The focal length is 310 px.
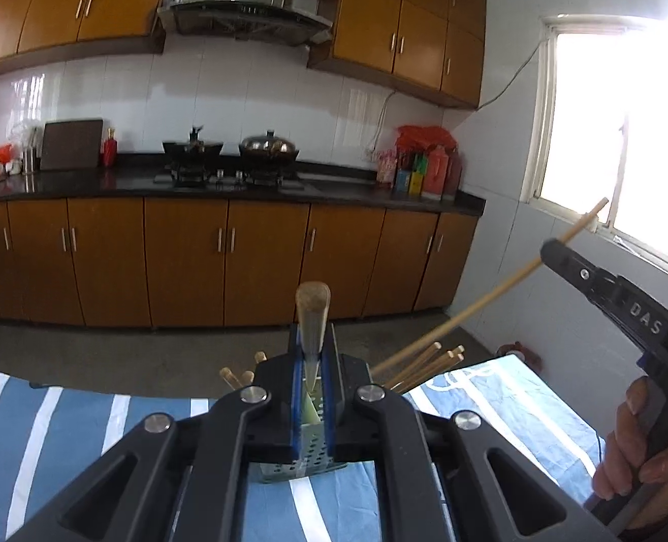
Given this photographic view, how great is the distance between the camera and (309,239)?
145.9cm

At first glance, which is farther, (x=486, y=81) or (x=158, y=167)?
(x=486, y=81)

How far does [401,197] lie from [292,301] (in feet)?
2.785

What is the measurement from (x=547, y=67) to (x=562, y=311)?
1.386 m

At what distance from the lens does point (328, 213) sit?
1440mm

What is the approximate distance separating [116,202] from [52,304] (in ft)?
2.155

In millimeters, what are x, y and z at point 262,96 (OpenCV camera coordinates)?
(-396, -1005, 1561)

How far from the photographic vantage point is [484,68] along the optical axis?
1.601 meters

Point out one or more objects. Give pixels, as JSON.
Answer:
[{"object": "green perforated holder", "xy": [292, 467]}, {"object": "wooden chopstick", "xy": [313, 317]}, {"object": "bright window", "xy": [628, 130]}]

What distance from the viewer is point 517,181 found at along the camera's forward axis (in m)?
1.553

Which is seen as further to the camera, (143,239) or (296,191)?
(296,191)

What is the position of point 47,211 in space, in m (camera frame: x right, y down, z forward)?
(-1.210, -0.241, 0.888)

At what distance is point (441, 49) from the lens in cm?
145.6

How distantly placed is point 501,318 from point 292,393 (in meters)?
1.945

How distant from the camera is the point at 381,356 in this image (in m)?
1.588

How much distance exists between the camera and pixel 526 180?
4.954ft

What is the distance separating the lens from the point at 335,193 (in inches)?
59.38

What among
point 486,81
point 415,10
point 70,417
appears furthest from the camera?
point 486,81
